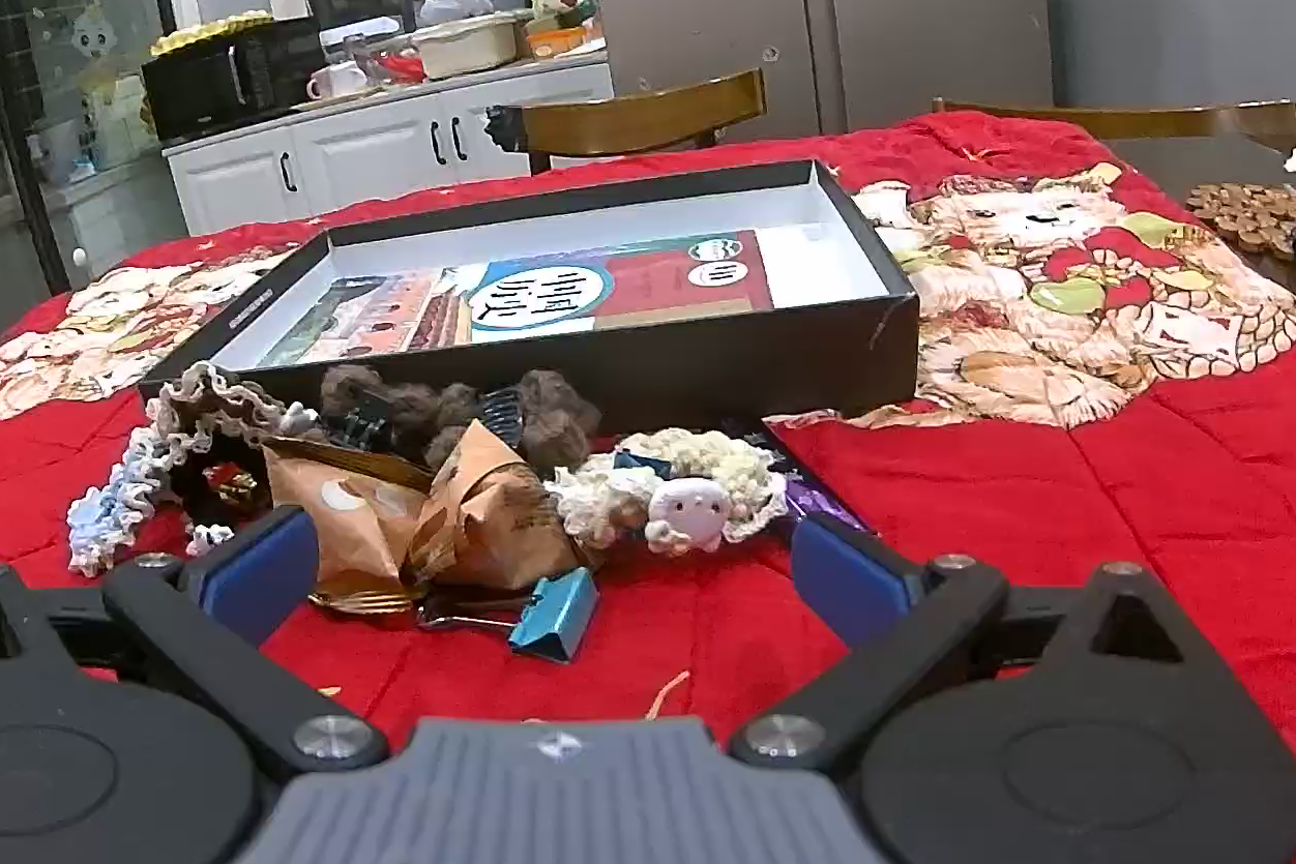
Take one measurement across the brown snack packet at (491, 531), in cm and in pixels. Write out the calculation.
Real span ≈ 4.1 cm
Edges: (431, 492), (557, 573)
Span in pixels = sqrt((557 - 431)^2 + (573 - 492)^2) = 150 px
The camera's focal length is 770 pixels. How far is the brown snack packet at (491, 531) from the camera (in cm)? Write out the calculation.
Depth = focal length * real span / span in pixels = 770 * 4.1 / 150 = 21.0 cm
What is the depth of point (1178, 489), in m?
0.178
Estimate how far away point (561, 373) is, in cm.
27.1
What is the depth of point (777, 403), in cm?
26.5
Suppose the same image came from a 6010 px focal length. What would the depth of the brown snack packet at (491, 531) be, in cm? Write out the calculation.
Depth = focal length * real span / span in pixels = 6010 * 4.1 / 150 = 164.3 cm
